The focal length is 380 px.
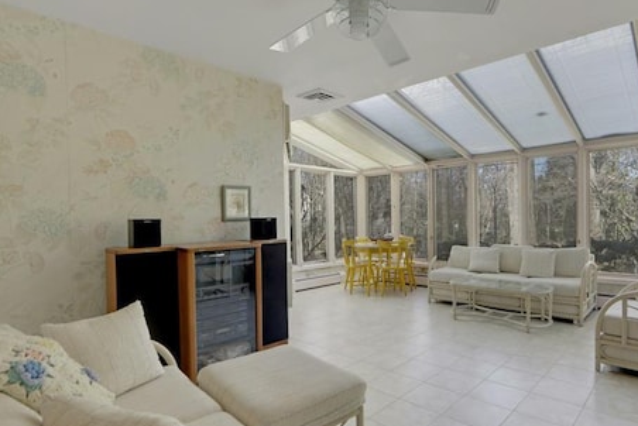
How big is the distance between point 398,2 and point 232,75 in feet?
6.46

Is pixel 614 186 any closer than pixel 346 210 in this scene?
Yes

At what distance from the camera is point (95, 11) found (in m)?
2.56

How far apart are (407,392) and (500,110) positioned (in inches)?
143

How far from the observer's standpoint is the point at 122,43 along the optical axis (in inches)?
115

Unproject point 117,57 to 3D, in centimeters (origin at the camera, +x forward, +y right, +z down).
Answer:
(289, -139, -109)

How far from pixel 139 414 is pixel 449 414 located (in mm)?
2060

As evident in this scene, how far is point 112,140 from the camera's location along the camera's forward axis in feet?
9.42

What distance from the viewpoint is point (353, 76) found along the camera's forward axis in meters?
3.52

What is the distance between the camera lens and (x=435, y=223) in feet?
22.0

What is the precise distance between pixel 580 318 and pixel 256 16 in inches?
176

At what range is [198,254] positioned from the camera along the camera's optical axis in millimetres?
2947

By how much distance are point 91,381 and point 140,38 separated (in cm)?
234

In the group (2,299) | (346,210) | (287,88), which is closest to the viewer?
(2,299)

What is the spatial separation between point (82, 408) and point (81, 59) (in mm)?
2456

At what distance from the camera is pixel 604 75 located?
3.54m

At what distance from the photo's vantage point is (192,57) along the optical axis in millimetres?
3197

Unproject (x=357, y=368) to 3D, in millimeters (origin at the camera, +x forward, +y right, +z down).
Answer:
(3191, 353, 1356)

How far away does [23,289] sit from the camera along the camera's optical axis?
8.30ft

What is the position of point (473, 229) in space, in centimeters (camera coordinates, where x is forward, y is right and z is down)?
(611, 264, 28)

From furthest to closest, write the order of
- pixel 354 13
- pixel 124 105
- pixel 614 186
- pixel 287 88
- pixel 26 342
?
pixel 614 186, pixel 287 88, pixel 124 105, pixel 354 13, pixel 26 342

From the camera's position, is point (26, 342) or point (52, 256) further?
point (52, 256)

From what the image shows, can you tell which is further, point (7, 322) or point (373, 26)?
point (7, 322)
